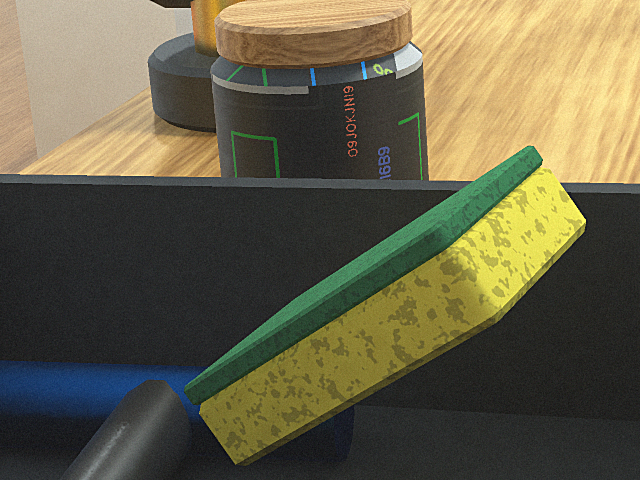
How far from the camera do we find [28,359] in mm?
511

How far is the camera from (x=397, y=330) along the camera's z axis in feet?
1.165

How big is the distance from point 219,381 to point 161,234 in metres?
0.102

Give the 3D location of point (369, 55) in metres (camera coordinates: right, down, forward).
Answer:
(0.018, -0.065, 0.541)

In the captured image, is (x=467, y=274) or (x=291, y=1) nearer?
(x=467, y=274)

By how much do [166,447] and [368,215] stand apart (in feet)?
0.305

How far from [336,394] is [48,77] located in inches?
101.91

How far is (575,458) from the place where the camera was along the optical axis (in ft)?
1.439

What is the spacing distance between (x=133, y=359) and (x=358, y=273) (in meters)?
0.160

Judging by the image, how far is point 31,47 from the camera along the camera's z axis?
287.2 cm

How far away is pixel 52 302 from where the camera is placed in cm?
50.0

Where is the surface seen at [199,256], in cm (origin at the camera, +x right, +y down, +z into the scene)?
(-3.8, 0.5, 47.9)

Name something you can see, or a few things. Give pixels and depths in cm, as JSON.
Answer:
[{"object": "sponge", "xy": [390, 309], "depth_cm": 35.4}]

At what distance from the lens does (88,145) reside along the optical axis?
805mm

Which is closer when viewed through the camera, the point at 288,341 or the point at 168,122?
the point at 288,341

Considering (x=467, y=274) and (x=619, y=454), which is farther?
(x=619, y=454)

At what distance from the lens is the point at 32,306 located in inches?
19.80

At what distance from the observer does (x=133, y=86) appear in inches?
111.80
